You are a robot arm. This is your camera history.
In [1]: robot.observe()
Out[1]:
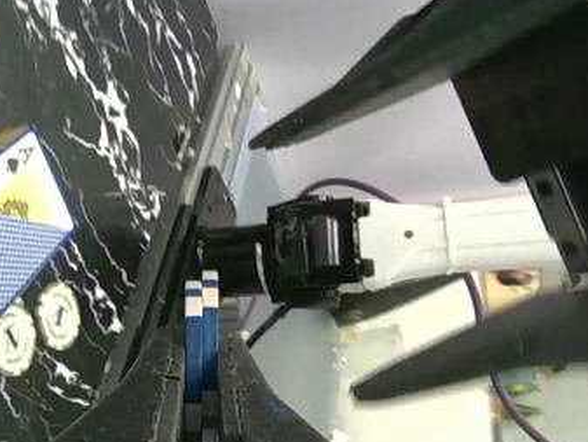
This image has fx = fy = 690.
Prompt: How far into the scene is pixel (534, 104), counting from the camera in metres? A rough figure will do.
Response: 0.20 m

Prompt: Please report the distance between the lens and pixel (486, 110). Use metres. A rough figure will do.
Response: 0.22 m

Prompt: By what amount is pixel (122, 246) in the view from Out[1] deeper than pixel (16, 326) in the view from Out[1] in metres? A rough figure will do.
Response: 0.13 m

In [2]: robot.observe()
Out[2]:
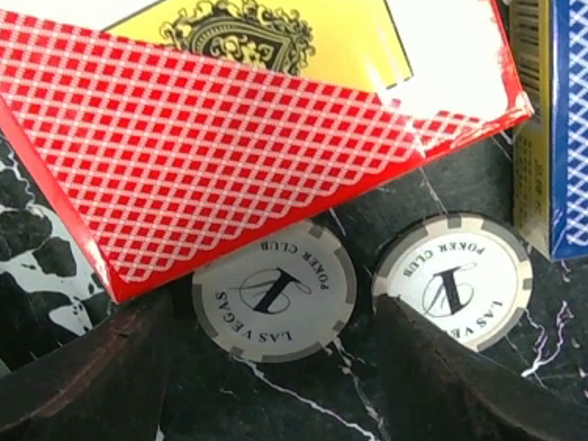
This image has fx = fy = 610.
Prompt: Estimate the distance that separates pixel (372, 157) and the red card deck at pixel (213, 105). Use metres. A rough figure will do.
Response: 0.03 m

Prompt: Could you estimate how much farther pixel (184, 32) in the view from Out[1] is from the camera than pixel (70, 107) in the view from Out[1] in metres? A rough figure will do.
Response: 0.20 m

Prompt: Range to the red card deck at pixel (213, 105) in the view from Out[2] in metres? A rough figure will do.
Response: 0.11 m

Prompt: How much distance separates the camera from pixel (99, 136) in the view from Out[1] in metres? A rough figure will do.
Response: 0.47 m

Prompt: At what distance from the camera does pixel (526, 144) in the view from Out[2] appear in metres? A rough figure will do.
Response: 0.13 m

